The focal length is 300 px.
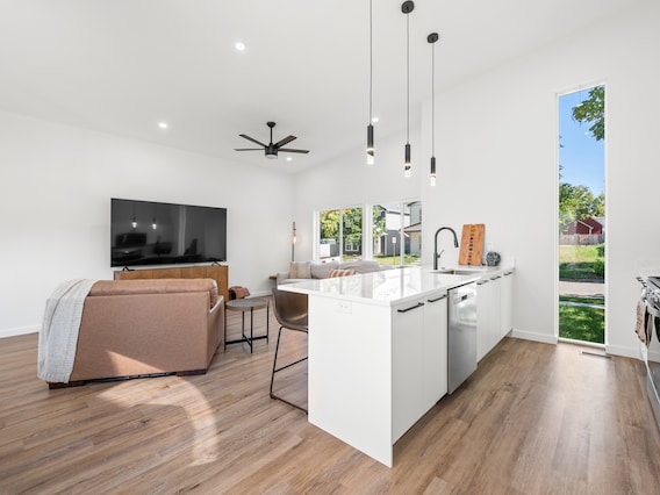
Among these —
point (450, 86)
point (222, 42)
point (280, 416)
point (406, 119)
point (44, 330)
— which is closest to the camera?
point (280, 416)

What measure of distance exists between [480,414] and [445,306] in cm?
80

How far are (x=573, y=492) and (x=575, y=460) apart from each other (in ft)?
0.93

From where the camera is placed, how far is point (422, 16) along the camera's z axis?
291cm

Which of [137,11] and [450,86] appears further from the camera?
[450,86]

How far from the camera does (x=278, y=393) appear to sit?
2422mm

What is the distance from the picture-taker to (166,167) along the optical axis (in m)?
5.62

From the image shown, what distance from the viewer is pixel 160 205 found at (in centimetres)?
532

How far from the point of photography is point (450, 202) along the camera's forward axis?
4.32 metres

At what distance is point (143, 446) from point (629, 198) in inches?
187

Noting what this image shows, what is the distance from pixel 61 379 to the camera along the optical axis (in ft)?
8.24

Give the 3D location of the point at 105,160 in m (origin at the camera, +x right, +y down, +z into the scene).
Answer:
(-3.69, -1.42, 4.92)

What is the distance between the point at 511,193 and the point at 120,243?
5916 mm

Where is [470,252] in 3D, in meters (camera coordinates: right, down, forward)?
(1.92, 0.07, 4.03)

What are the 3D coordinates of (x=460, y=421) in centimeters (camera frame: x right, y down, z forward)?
(89, 119, 201)

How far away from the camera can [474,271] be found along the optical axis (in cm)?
342

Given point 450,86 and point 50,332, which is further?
point 450,86

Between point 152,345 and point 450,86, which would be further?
point 450,86

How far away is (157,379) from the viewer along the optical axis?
270 centimetres

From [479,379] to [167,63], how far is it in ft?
14.9

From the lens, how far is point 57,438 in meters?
1.89

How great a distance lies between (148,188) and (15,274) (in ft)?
7.13

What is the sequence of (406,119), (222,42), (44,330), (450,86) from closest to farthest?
(44,330), (222,42), (450,86), (406,119)
